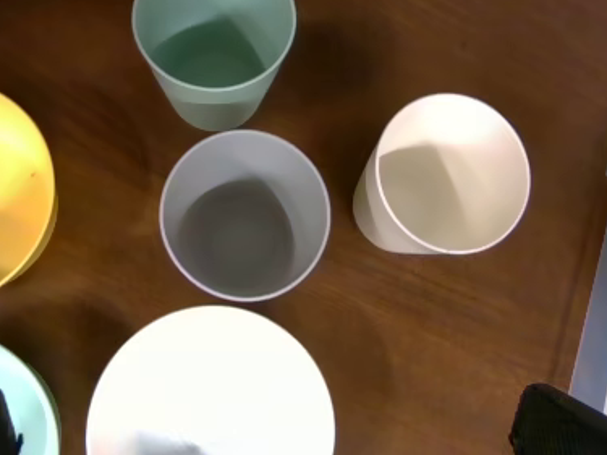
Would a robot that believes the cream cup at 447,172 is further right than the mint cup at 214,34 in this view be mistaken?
no

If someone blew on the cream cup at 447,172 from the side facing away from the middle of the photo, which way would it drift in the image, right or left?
left

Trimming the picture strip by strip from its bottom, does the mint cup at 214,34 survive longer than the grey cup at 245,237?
yes

